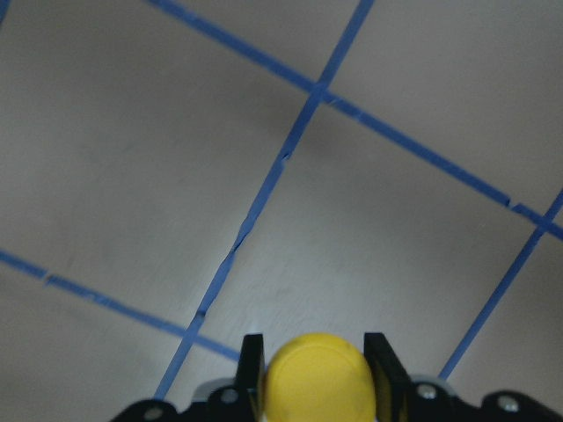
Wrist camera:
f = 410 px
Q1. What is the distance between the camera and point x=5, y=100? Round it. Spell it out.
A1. twelve inches

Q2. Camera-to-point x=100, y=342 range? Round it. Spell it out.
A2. fourteen inches

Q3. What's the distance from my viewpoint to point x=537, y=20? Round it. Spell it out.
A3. thirteen inches

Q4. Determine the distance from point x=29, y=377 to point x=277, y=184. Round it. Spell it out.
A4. eleven inches

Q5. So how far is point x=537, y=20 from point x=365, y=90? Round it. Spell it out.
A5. six inches

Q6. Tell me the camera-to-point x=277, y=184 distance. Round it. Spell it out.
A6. fourteen inches

